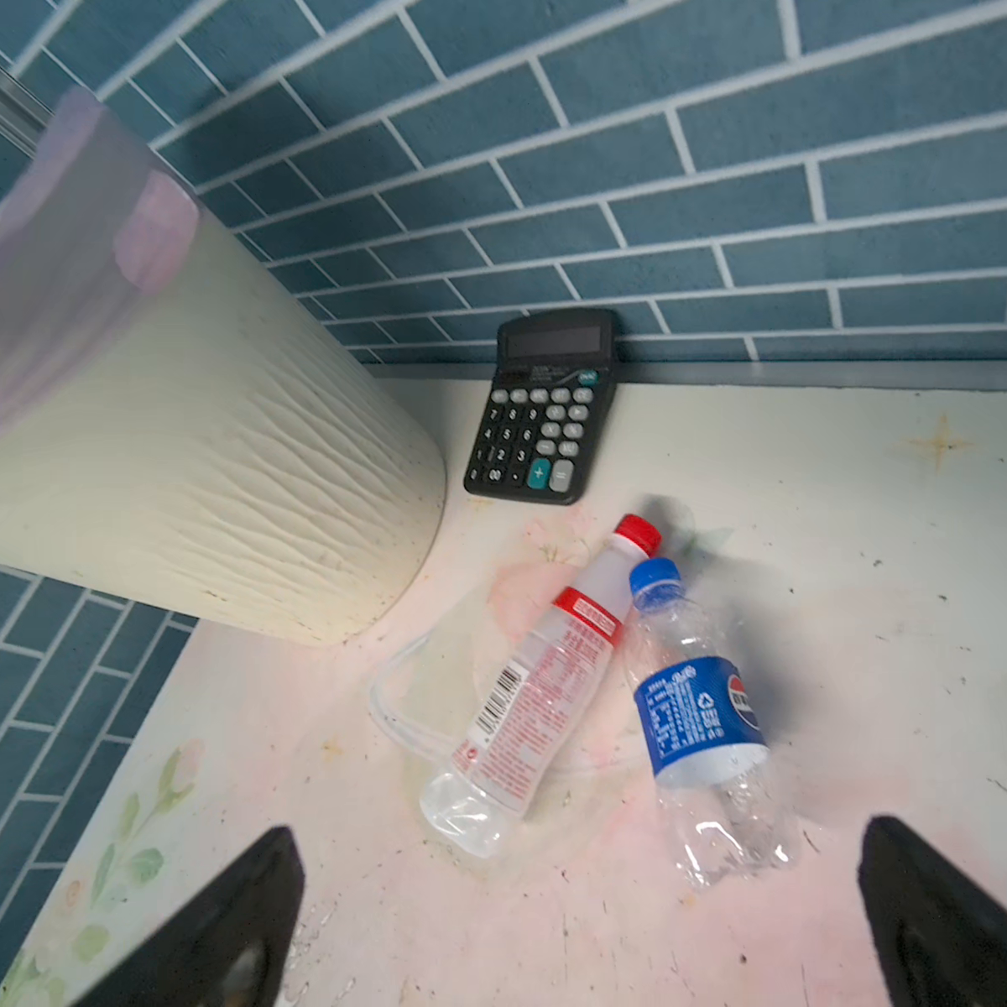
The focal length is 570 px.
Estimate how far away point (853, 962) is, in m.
0.249
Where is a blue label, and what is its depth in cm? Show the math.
Position in the image: (696, 715)
Edges: (643, 725), (746, 696)
Size in pixels = sqrt((746 - 643)^2 + (725 - 696)^2) = 107 px
True size ≈ 5.2 cm
Distance from the camera = focal length * true size / size in pixels = 570 * 5.2 / 107 = 27.7 cm
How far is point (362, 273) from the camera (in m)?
0.537
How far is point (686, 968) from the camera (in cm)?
27.8
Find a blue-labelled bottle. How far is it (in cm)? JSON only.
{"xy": [724, 809], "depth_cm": 24.5}
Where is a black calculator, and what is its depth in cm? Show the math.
Position in the image: (534, 449)
Edges: (522, 500), (567, 308)
Size in pixels = sqrt((567 - 522)^2 + (500 - 308)^2) = 197 px
True size ≈ 15.3 cm
Distance from the camera = focal length * true size / size in pixels = 570 * 15.3 / 197 = 44.3 cm
